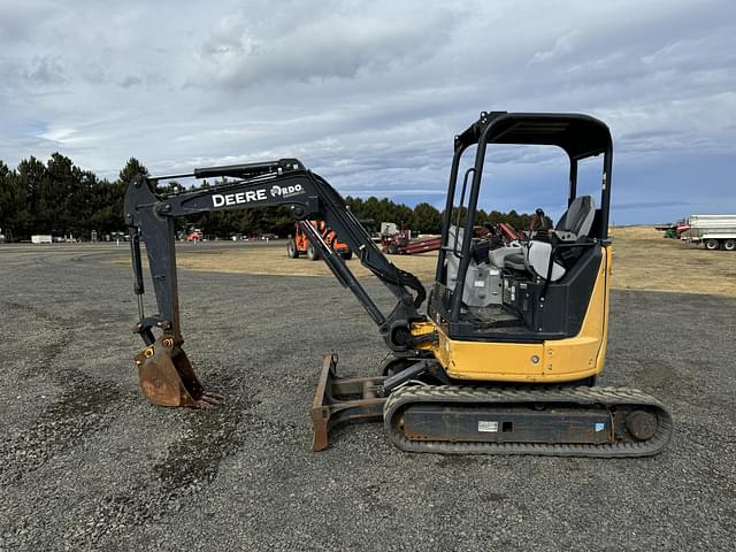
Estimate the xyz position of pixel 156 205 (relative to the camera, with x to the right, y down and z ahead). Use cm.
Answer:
(-225, -75, 558)

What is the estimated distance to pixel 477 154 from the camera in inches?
183

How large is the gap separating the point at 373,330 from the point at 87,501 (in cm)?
653

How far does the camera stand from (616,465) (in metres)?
4.51

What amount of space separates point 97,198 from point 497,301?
71061mm

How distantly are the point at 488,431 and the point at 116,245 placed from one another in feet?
164

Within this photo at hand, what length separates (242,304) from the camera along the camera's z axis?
1330 centimetres

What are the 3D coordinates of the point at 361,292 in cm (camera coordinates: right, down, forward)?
(-7, 18, 572)

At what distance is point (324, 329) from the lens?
10156mm

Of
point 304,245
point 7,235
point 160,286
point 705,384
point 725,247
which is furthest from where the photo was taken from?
point 7,235

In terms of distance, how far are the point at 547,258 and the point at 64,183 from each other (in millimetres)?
71502

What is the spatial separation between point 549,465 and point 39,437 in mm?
4793

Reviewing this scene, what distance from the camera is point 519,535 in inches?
139

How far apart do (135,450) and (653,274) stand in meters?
21.4

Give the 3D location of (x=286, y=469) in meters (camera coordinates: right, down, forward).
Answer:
(-0.68, 1.64, 4.42)

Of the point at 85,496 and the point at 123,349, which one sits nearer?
the point at 85,496

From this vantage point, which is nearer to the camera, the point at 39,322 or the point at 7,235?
the point at 39,322

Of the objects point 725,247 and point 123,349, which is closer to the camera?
point 123,349

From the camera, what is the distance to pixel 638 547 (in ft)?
11.2

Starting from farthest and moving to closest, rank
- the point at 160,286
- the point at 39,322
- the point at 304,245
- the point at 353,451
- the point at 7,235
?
1. the point at 7,235
2. the point at 304,245
3. the point at 39,322
4. the point at 160,286
5. the point at 353,451

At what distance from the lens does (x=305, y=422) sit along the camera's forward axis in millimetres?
5430

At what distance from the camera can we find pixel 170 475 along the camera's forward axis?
4.34m

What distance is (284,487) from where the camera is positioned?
4.14 m
